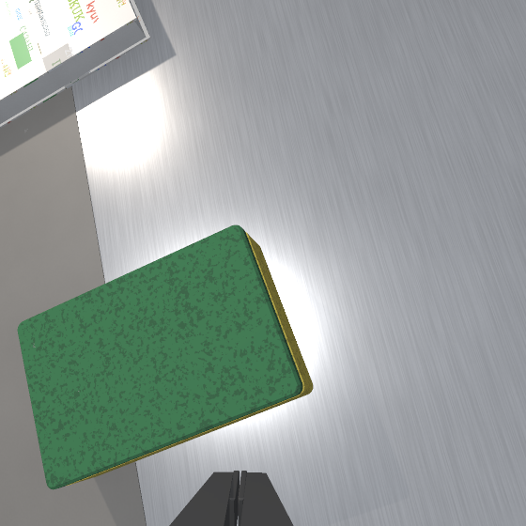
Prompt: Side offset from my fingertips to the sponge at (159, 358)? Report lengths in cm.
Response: 3.3 cm left

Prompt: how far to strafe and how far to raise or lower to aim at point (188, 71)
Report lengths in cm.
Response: 3.4 cm left, then 15.0 cm up

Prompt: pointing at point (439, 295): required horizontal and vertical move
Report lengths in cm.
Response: 7.4 cm right, then 5.0 cm up

